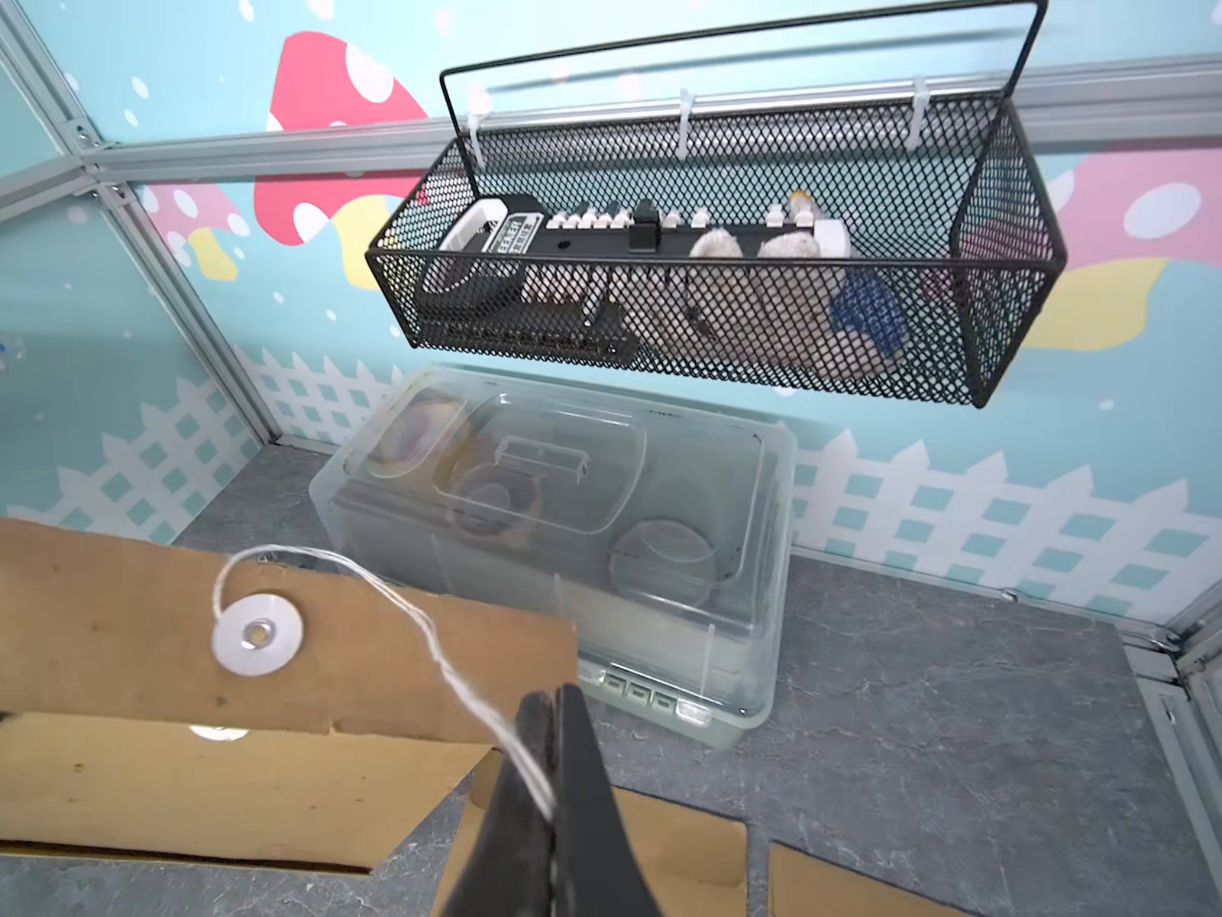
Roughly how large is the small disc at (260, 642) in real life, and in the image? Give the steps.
Real size ≈ 2.3 cm
Opposite edges: (239, 600), (274, 670)
Size in pixels = √((274 - 239)² + (670 - 600)²) = 78 px
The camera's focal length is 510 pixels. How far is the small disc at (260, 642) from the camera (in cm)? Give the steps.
Distance = focal length × real size / size in pixels = 510 × 2.3 / 78 = 15.0 cm
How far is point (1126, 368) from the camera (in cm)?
38.7
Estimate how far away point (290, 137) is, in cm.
49.3
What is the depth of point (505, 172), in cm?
42.8
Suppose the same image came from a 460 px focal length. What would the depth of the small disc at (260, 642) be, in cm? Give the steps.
Distance = focal length × real size / size in pixels = 460 × 2.3 / 78 = 13.6 cm
